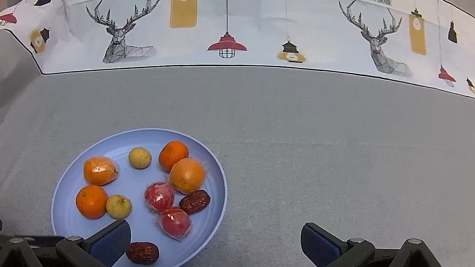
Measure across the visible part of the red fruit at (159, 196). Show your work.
Real size ≈ 3.1 cm
Endpoints: (146, 203), (173, 190)
Apparent size = √((173 − 146)² + (203 − 190)²) = 30 px
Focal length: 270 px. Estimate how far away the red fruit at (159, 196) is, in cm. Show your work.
Depth = focal length × real size ÷ apparent size = 270 × 3.1 ÷ 30 = 27.9 cm
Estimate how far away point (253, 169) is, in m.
0.32
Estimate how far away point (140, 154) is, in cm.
30.9
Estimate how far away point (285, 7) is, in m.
0.51
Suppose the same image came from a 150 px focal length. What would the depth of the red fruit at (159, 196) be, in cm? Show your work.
Depth = focal length × real size ÷ apparent size = 150 × 3.1 ÷ 30 = 15.5 cm
